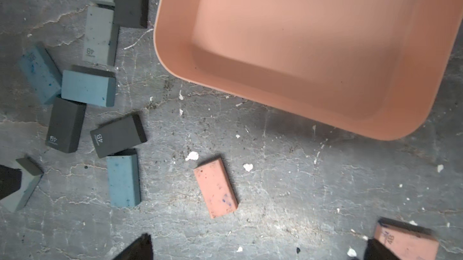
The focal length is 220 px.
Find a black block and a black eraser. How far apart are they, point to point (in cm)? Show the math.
Black block: pixel (67, 111), depth: about 19.4 cm
Black eraser: pixel (129, 12), depth: about 18.2 cm
Offset in the image plane: about 9.9 cm
Depth offset = 19.4 - 18.2 = 1.2 cm
Distance = sqrt(offset in the image plane^2 + depth offset^2) = sqrt(9.9^2 + 1.2^2) = 10.0 cm
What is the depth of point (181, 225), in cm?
20.2
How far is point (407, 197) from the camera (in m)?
0.18
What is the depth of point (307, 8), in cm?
17.5
